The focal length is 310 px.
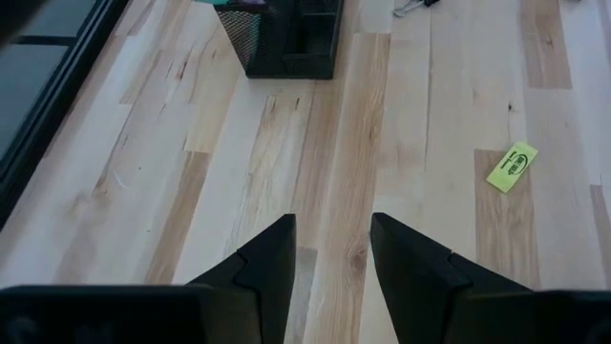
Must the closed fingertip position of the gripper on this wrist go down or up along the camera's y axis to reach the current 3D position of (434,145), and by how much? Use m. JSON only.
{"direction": "up", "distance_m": 0.048}

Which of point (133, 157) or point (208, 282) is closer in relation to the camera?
point (208, 282)

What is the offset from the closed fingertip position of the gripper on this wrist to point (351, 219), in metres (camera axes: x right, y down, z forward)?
(0.031, 0.021, 0.175)

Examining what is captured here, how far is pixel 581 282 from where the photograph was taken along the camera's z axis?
0.235 m

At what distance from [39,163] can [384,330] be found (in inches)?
17.11

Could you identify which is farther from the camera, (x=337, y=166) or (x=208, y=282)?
(x=337, y=166)

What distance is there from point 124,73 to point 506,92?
1.527ft

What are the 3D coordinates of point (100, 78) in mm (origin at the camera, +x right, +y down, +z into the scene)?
(-284, -132, 420)

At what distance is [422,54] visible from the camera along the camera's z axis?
0.345 meters

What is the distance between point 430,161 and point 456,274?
0.249 m

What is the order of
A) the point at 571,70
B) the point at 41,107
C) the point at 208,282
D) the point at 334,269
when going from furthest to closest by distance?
1. the point at 41,107
2. the point at 571,70
3. the point at 334,269
4. the point at 208,282

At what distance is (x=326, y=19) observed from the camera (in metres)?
0.373

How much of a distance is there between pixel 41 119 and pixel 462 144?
1.611 feet

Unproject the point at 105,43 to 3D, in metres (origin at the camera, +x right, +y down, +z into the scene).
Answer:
(-0.297, -0.193, 0.449)

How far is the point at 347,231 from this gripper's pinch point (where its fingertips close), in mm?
176

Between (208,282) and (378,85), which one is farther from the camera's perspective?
(378,85)

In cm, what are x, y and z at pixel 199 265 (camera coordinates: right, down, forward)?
(-10.3, 8.5, 29.2)

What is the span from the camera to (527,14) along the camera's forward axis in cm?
34.4

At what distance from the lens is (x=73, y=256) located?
0.318 m

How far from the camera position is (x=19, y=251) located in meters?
0.331

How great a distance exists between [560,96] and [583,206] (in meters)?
0.112

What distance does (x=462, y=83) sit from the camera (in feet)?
1.057

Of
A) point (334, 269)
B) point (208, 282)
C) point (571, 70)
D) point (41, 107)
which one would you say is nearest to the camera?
point (208, 282)

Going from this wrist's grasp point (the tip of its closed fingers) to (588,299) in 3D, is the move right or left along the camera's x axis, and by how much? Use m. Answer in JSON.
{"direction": "right", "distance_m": 0.022}

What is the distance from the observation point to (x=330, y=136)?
324 millimetres

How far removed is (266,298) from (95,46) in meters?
0.522

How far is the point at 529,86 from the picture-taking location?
12.12 inches
